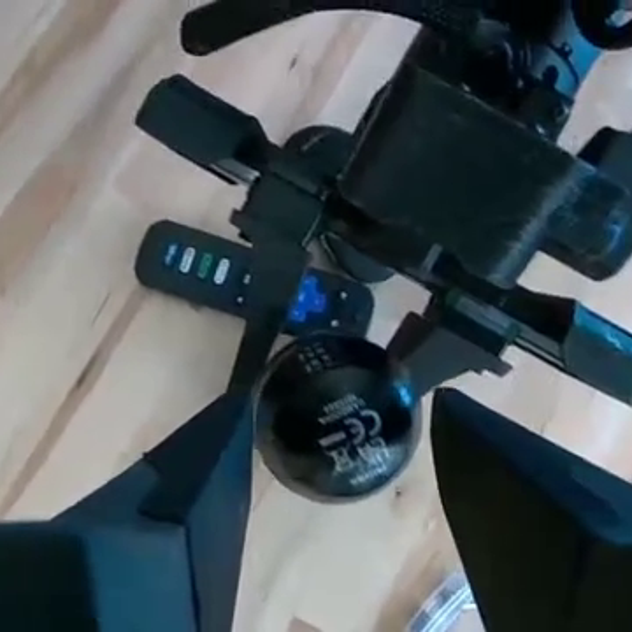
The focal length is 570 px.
Laterally, the black remote seen at (190, 265) lies away from the gripper tips by 0.07 metres to the left.
